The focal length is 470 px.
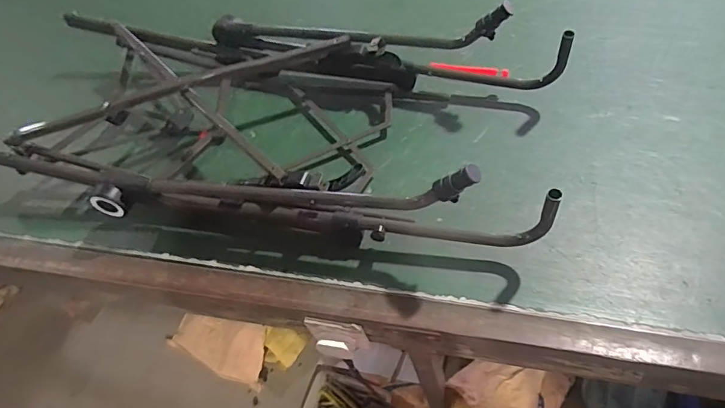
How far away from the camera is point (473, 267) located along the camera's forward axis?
68.2 cm

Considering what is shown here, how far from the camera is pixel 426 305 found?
2.144 ft

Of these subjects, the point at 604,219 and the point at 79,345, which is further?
the point at 79,345

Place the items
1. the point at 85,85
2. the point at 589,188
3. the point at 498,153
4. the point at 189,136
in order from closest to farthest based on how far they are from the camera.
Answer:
the point at 589,188 < the point at 498,153 < the point at 189,136 < the point at 85,85

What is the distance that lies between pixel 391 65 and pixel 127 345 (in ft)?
4.234

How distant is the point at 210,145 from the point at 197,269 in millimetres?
267

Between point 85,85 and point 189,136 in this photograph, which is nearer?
point 189,136

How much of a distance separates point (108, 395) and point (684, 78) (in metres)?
1.745

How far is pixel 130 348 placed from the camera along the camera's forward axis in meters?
1.593

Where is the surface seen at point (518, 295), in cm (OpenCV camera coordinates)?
(22.2, 13.0, 63.6)

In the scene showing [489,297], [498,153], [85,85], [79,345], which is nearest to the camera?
[489,297]

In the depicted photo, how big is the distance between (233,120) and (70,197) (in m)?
0.311

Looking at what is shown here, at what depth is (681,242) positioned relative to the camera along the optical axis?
2.066ft

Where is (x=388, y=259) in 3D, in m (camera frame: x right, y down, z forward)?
(0.044, 0.085, 0.719)

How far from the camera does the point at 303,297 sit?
69.7 centimetres

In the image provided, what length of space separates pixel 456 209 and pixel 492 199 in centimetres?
6.2

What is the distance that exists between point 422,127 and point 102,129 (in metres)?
0.612

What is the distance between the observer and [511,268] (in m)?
0.658

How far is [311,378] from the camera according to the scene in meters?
1.398

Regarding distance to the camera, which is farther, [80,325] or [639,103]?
[80,325]

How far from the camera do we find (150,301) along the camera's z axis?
0.793 m

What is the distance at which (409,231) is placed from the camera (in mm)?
688

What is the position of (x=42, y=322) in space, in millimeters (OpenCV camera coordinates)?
(-1056, 405, 1738)
